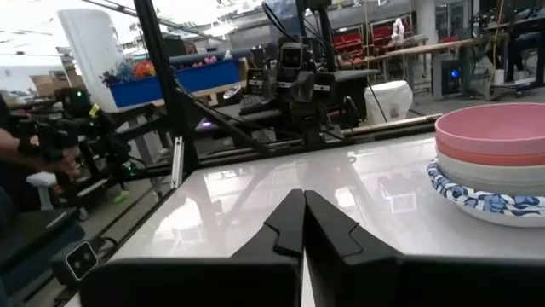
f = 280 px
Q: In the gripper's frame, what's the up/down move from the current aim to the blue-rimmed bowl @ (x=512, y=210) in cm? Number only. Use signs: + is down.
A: 11.2
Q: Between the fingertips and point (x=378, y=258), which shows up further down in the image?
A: point (x=378, y=258)
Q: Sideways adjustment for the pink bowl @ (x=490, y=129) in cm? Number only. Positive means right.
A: 31.6
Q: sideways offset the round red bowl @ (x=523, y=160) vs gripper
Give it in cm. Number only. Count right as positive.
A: 26.4
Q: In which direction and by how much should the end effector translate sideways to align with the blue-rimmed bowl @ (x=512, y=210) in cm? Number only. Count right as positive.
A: 26.1
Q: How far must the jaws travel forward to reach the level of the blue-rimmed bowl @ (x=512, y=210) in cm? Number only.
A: 17.7
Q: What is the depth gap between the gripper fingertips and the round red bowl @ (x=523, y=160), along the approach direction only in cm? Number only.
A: 18.7
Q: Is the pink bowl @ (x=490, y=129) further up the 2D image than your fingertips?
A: yes
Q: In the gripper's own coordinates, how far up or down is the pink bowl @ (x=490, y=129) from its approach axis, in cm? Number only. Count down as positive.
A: 5.1
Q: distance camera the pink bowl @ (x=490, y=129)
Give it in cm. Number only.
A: 41.4
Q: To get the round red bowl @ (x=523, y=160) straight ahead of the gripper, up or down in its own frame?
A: down
